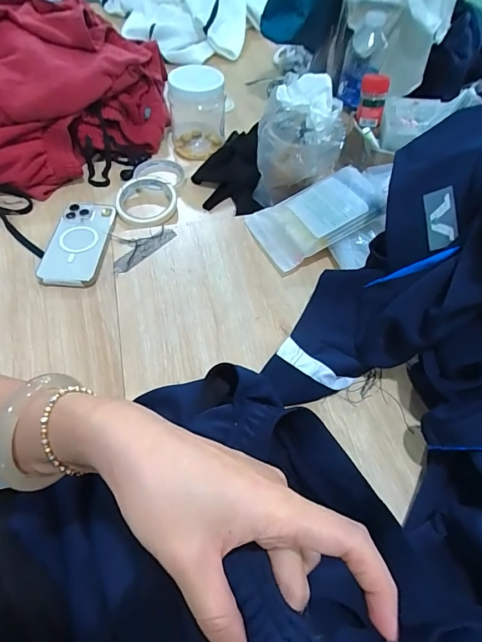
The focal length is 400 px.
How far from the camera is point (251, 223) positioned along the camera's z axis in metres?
0.571

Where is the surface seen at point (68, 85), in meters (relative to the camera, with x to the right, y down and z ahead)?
(-0.268, -0.367, 0.627)

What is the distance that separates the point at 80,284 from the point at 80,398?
0.359m

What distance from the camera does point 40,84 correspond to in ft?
1.979

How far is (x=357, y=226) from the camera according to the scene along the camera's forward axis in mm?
520

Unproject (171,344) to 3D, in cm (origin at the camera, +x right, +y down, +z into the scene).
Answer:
(-7.9, 2.7, 45.7)

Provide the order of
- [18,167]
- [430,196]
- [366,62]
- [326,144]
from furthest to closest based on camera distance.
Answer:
[366,62] → [18,167] → [326,144] → [430,196]

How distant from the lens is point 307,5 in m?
0.695

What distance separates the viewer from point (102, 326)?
517 mm

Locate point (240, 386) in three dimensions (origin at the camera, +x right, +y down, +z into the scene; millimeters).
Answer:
(-1, 60, 365)

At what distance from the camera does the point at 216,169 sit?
2.225 feet

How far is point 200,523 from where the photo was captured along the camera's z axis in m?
0.181

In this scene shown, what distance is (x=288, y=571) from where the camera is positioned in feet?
0.634

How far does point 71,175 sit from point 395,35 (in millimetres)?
595

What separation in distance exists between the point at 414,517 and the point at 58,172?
673 mm

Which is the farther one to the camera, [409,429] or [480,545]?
[409,429]

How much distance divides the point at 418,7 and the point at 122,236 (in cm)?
57.8

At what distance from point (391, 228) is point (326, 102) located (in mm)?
187

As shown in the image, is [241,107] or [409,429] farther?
[241,107]

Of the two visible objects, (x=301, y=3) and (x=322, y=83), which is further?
(x=301, y=3)

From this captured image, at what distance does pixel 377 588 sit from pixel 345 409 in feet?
0.837

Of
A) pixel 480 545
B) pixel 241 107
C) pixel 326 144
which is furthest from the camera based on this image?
pixel 241 107

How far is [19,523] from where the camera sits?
36.3cm
